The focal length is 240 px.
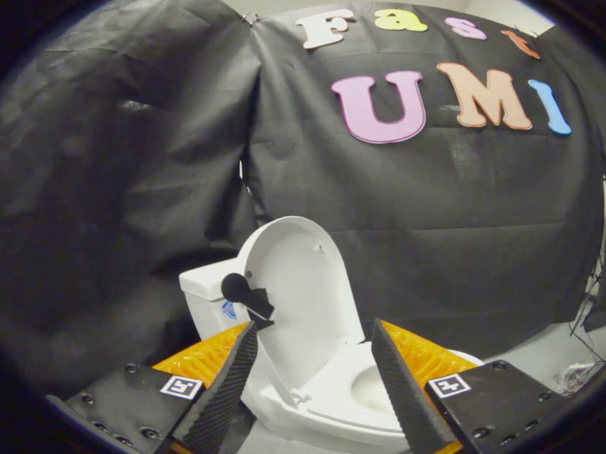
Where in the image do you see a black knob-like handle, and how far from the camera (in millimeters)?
(245, 294), 312 millimeters

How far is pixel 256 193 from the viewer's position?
81.9 cm

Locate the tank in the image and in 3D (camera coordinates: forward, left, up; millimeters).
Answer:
(206, 294), at (337, 151, -118)

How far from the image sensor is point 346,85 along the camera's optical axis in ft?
2.273

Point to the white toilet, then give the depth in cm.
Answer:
(330, 400), 33.1 cm

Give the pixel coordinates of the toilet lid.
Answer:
[304, 290]

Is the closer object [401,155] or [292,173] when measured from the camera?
[401,155]

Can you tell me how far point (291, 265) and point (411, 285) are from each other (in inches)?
17.70

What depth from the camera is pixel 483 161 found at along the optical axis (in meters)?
0.567

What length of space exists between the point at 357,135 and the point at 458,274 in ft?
2.004

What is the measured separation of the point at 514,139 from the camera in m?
0.505

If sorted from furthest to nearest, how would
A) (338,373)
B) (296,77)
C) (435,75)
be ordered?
(296,77) > (435,75) > (338,373)

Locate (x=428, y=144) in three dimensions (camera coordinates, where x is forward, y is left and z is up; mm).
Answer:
(628, -380, 297)

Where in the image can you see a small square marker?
(182,386)

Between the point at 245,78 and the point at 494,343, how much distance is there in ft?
4.984

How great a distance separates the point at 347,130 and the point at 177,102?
21.52 inches

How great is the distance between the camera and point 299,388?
37.4cm

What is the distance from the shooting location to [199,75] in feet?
1.920

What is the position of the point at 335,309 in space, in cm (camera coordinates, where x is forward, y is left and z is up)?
(57.0, -7.9, -23.9)

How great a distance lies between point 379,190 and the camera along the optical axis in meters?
0.709

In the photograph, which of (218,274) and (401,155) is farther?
(401,155)

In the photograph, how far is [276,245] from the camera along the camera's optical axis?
444mm
